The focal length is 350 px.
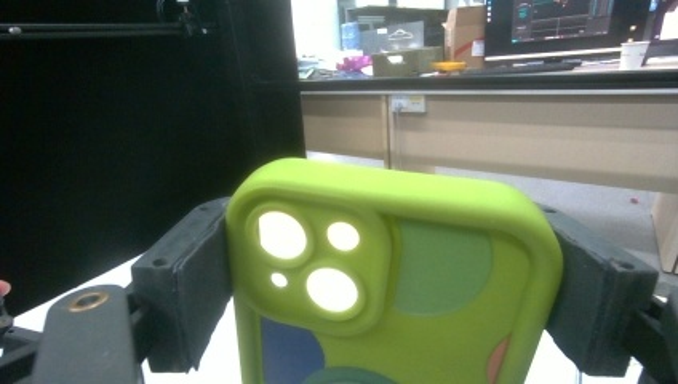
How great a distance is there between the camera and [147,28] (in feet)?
3.833

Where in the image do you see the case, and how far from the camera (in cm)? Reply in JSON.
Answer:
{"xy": [448, 280], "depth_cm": 7.9}

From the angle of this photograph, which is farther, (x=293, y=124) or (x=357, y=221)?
(x=293, y=124)

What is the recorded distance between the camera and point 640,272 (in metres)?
0.065

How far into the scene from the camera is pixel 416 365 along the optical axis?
0.087 metres

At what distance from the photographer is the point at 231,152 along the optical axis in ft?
5.116

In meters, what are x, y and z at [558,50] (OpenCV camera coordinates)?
(0.981, -0.634, 1.539)

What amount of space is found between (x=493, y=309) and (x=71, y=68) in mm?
1294

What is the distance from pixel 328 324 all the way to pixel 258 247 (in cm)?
2.6

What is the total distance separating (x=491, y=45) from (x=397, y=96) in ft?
1.696

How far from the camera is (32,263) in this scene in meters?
0.957

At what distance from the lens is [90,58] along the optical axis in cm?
104.7

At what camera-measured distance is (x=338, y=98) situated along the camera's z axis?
1.842 meters

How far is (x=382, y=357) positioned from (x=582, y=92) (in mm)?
1267

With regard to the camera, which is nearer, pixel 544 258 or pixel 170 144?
pixel 544 258

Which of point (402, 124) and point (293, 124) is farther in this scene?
point (402, 124)

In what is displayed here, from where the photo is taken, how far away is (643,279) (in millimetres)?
65

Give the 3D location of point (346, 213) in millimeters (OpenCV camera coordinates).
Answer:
(2, 5, 78)
